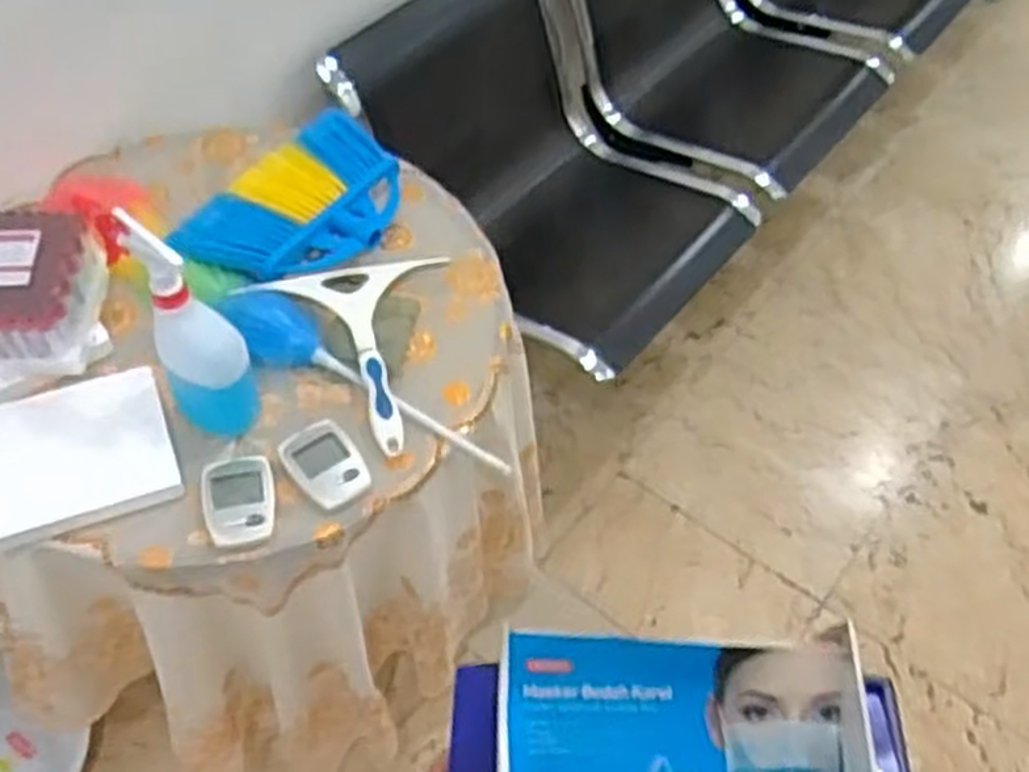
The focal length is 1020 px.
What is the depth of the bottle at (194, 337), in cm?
89.8
